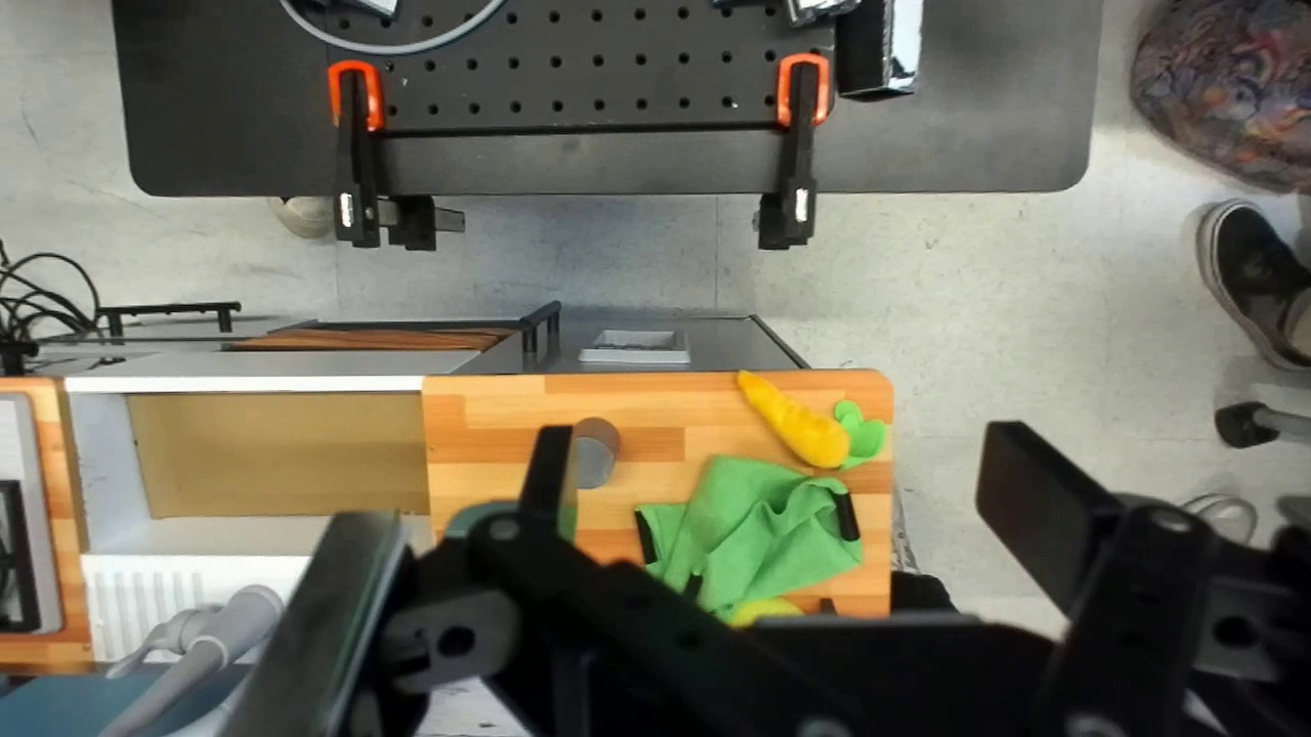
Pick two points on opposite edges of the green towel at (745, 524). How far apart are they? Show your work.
Real size ~ 12.3 cm
Opposite edges: (719, 457), (773, 596)
Size in the image = sqrt((773 - 719)**2 + (596 - 457)**2) = 149 px
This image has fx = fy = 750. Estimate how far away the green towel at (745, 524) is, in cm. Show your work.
Depth = focal length * real size / size in the image = 750 * 12.3 / 149 = 61.9 cm
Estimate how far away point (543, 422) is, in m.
0.642
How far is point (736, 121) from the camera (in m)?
0.447
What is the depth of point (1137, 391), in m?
1.167
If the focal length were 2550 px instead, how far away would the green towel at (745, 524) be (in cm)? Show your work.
Depth = focal length * real size / size in the image = 2550 * 12.3 / 149 = 210.5 cm
